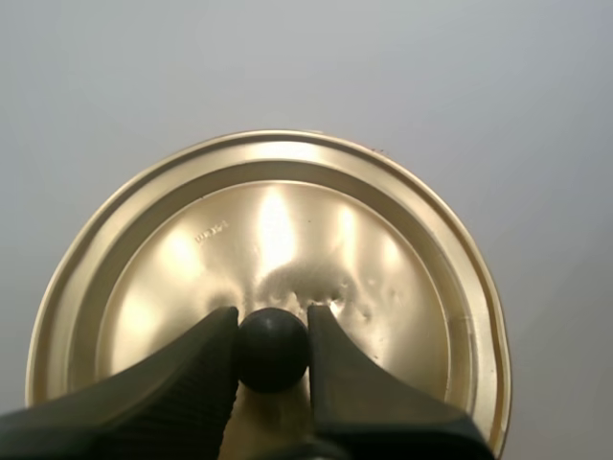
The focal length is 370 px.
<question>Depth estimate for the surface at <158, 126>, please. Give it in cm. Roughly is fine. Reply in plain English.</question>
<answer>36 centimeters.</answer>
<question>Looking at this photo, what's the depth of the surface at <219, 70>? Give it in cm. Roughly is fine. Reply in plain English.</question>
<answer>The depth is 36 centimeters.</answer>
<question>Is the surface at <201, 110> more than 10 centimeters from where the picture was taken? (yes/no)</question>
<answer>yes</answer>
<question>Depth estimate for the surface at <78, 83>, please. Give it in cm. Roughly is fine. Reply in plain English.</question>
<answer>Maybe 35 centimeters.</answer>
<question>How far off is the surface at <231, 68> from whoever took this picture? Give it in cm. Roughly is fine. Reply in plain English.</question>
<answer>Close to 36 centimeters.</answer>
